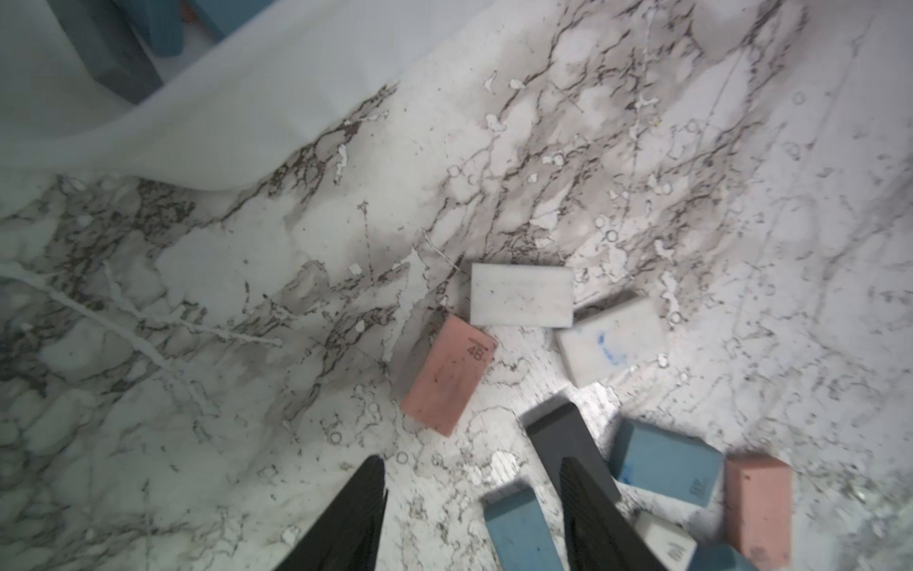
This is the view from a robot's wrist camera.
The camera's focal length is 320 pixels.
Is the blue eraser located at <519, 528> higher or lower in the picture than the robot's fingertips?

lower

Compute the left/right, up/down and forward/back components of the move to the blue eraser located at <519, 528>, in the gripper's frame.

right: 2.2 cm, down: 5.8 cm and forward: 1.6 cm

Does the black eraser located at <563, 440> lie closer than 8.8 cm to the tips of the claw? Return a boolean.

true

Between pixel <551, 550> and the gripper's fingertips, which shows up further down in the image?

pixel <551, 550>

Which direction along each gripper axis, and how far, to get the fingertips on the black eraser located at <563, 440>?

right: 4.1 cm, down: 2.6 cm and forward: 3.2 cm

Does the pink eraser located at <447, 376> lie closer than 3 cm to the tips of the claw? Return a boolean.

false

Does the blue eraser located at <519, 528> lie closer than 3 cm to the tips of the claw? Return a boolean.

false

